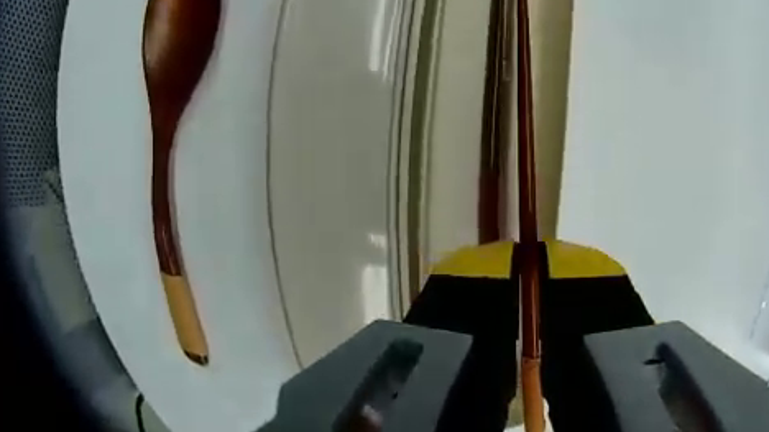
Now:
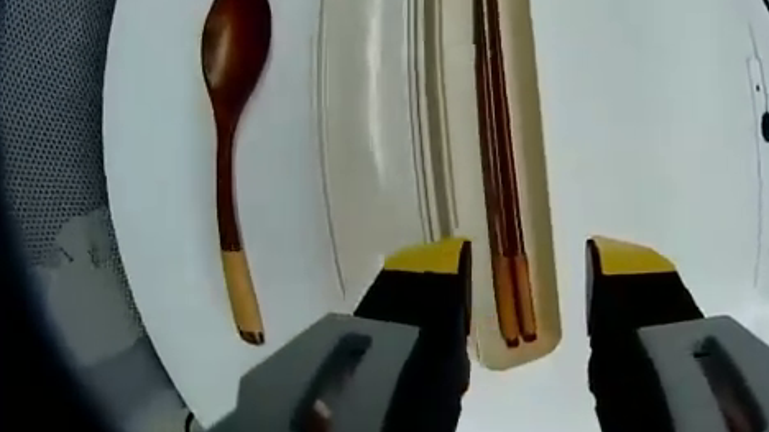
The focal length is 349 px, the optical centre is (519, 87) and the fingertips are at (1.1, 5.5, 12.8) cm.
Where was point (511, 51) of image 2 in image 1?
[539, 62]
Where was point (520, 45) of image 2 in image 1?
[550, 56]
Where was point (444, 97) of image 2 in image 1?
[432, 108]
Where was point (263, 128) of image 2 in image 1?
[209, 129]
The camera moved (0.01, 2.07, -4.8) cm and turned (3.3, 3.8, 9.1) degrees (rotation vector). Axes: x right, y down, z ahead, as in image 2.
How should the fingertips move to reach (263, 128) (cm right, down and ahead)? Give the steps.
In image 1: (209, 129)
Lens distortion: too large to triangulate
Estimated depth: about 13.3 cm
Right of the camera: about -12.3 cm
Down from the camera: about 2.0 cm
Offset = (right, down, depth) - fingertips = (-12.3, 2.0, 13.3) - (1.1, 5.5, 12.8) = (-13.4, -3.5, 0.5) cm
Between the fingers? no
